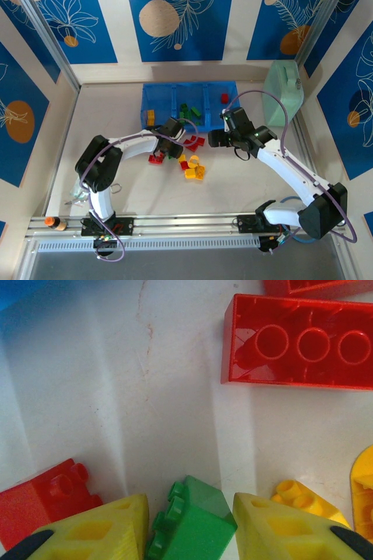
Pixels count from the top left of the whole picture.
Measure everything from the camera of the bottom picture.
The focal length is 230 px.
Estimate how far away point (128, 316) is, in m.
0.103
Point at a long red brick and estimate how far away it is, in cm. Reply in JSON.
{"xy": [300, 345], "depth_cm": 8.8}
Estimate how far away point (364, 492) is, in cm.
10.9
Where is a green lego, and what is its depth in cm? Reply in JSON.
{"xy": [195, 528], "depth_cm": 8.0}
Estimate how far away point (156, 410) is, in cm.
10.7
